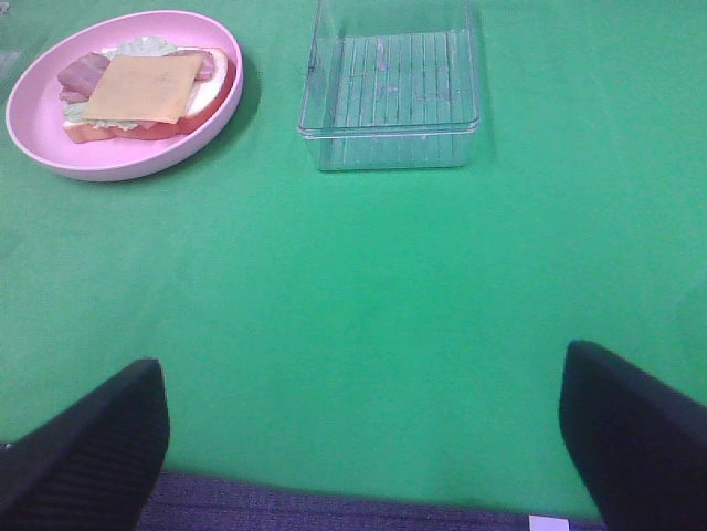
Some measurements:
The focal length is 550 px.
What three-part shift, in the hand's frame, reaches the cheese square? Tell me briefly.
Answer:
Should be 17.6 centimeters left, 2.9 centimeters up and 39.7 centimeters forward.
